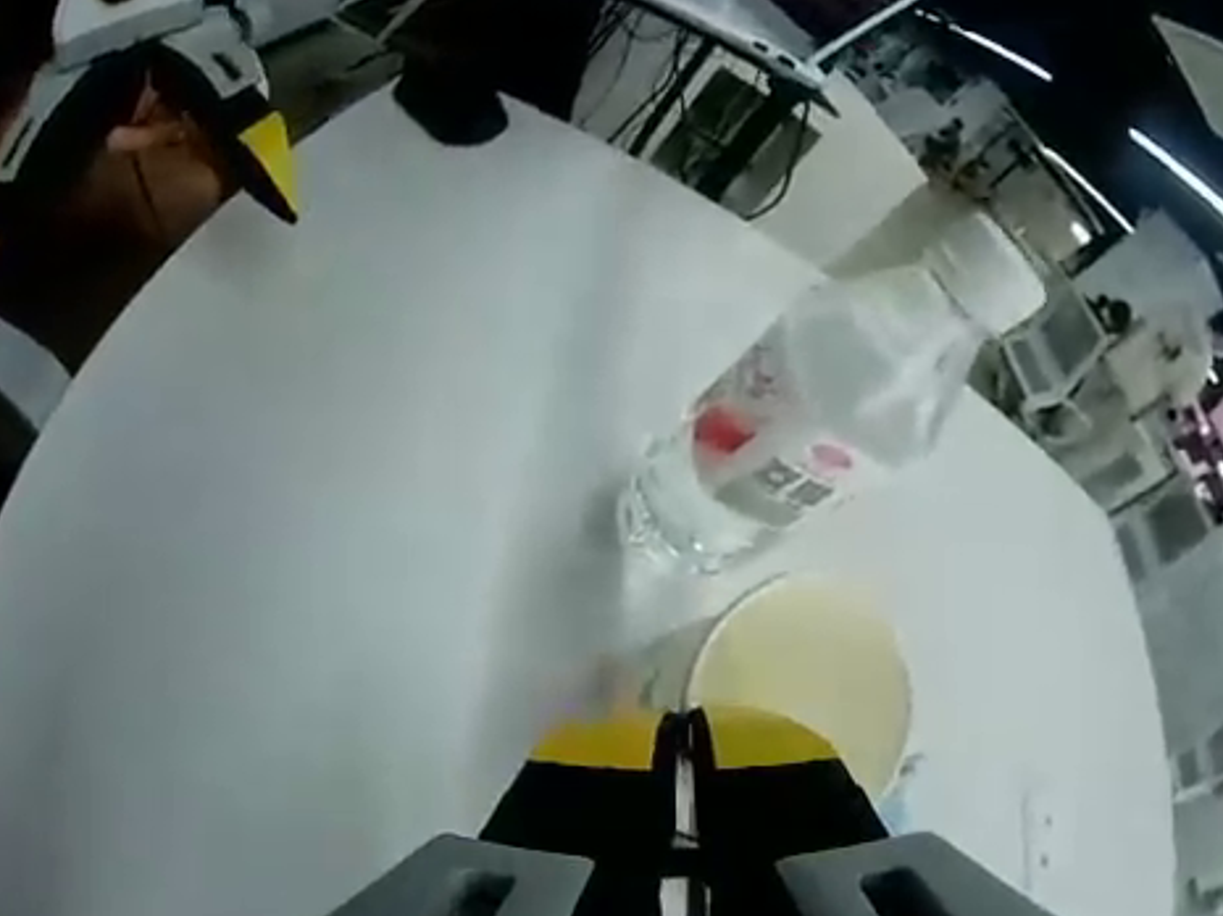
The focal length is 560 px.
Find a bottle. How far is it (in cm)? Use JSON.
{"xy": [848, 385], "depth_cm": 14.8}
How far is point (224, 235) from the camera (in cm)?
18.2
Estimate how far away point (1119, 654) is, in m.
0.550
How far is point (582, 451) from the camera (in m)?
0.245
